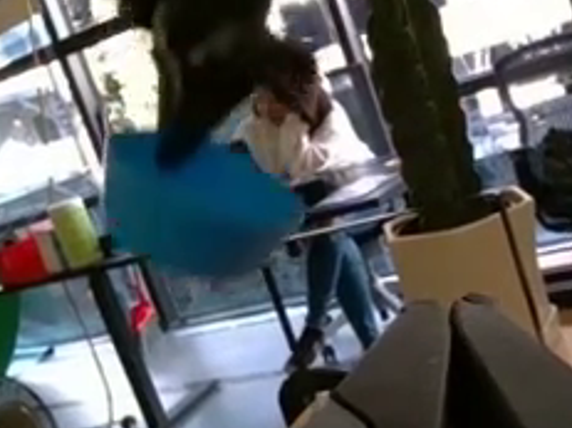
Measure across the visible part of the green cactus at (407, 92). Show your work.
True size ≈ 6.5 cm
Edges: (378, 100), (453, 81)
Size in pixels = sqrt((453 - 378)^2 + (100 - 81)^2) = 77 px
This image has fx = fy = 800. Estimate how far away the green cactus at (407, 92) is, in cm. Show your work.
Depth = focal length * true size / size in pixels = 800 * 6.5 / 77 = 67.5 cm
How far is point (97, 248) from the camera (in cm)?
259.0
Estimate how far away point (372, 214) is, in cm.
201.4
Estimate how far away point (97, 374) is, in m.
3.622
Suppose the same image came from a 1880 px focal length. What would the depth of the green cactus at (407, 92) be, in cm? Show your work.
Depth = focal length * true size / size in pixels = 1880 * 6.5 / 77 = 158.7 cm
